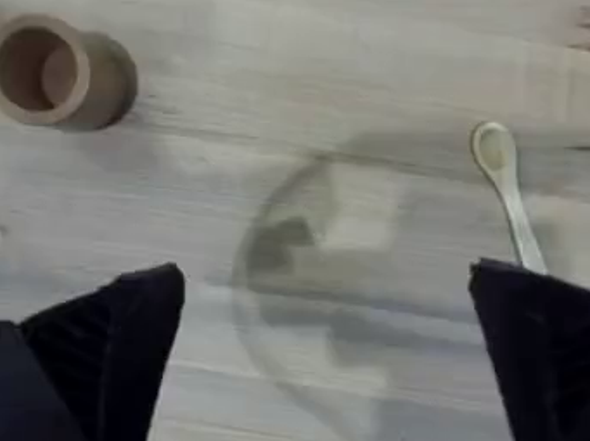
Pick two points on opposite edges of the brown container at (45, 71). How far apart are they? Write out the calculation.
True size ≈ 5.4 cm
Edges: (42, 125), (74, 28)
Size in pixels = sqrt((74 - 42)^2 + (125 - 28)^2) = 102 px
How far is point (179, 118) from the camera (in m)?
0.392
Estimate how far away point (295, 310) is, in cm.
40.4
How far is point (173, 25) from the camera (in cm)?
38.6
